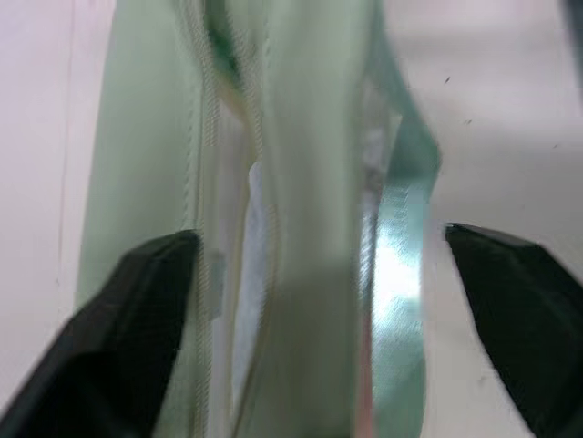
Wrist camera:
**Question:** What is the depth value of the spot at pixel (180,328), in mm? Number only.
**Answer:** 79

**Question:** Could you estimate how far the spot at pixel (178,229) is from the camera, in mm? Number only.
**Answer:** 104

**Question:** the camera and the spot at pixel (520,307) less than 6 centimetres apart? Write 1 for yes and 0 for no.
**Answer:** 0

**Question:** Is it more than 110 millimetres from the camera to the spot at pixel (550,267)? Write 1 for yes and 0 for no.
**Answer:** 0

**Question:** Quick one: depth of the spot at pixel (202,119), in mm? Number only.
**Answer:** 101

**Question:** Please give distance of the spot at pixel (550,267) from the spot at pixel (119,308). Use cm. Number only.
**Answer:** 8.2

